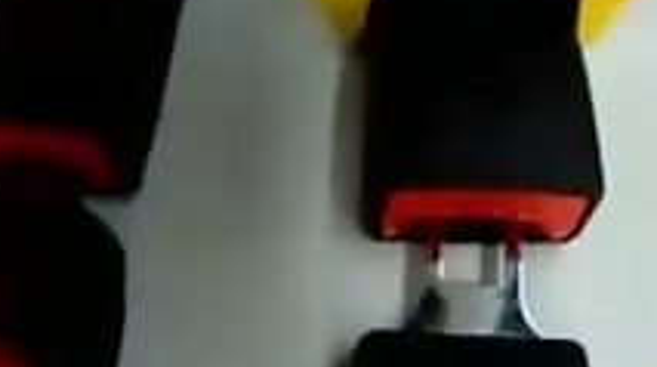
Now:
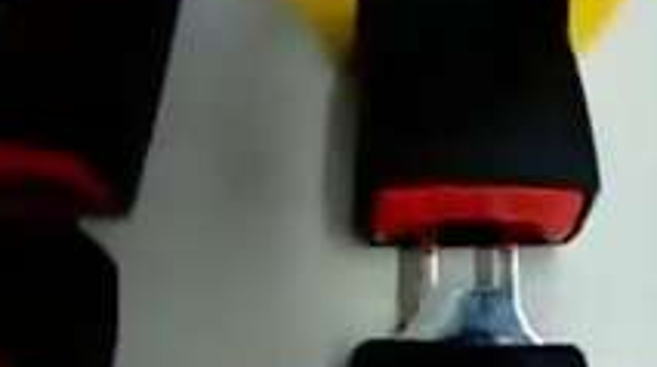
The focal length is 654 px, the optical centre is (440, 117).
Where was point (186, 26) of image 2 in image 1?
[192, 4]
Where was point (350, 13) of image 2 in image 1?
[362, 2]
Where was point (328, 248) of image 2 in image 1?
[334, 237]
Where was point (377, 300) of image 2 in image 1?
[383, 291]
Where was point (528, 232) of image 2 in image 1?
[534, 231]
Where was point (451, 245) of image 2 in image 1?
[458, 241]
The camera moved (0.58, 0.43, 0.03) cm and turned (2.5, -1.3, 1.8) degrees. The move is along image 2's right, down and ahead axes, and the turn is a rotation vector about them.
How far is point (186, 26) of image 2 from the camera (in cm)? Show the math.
Same point in image 1: (192, 4)
Lens distortion: too large to triangulate
Depth by eye ≈ 17.5 cm
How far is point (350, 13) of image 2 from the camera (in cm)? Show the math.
Same point in image 1: (362, 2)
Lens distortion: small
With the camera's turn undone = (362, 2) rotated by (-2.5, 1.3, -1.8) degrees = (374, 34)
Disparity in x = 374 - 350 = 24 px
Pixels from centre = 374 - 440 = -66 px
Depth = (focal length × move right - pixels from centre × move ahead) / disparity = (654 × 0.58 - (-66) × 0.03) / 24 = (379.32 - (-1.98)) / 24 = 381.3 / 24 = 15.9 cm
